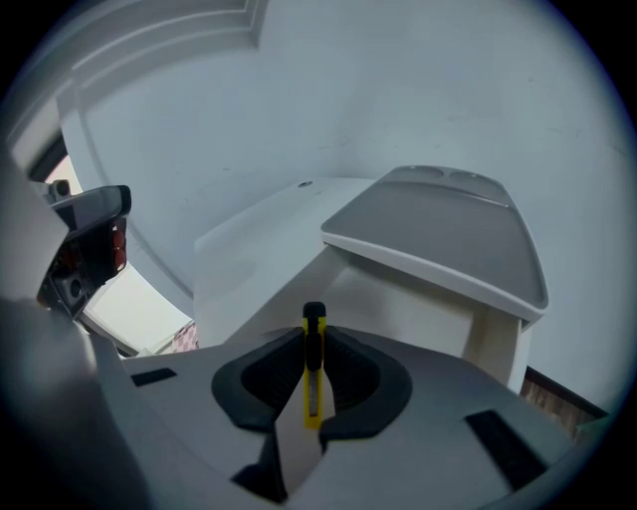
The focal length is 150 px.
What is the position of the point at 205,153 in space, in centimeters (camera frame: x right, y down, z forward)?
(-52.4, -45.6, 52.1)

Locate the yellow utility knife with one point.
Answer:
[313, 379]

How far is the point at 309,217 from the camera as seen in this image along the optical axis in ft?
1.162

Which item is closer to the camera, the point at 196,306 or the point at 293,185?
the point at 196,306

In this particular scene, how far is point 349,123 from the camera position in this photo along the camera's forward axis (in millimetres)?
446

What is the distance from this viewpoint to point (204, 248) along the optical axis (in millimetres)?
414

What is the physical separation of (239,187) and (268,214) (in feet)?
1.299

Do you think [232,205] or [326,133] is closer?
[326,133]

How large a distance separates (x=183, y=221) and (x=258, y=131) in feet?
1.908

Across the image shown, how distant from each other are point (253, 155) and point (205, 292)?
28.26 inches

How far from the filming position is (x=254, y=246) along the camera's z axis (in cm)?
32.4

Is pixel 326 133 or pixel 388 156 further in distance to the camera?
pixel 326 133

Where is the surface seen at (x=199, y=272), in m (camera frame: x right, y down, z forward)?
(-0.295, 0.049, 0.313)

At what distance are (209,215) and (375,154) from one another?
2.580 feet

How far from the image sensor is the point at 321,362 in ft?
0.332

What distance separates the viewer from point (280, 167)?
771 millimetres

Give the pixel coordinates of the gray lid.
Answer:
(449, 234)

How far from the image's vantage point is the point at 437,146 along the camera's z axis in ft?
0.998

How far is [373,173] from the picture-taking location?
0.523 meters
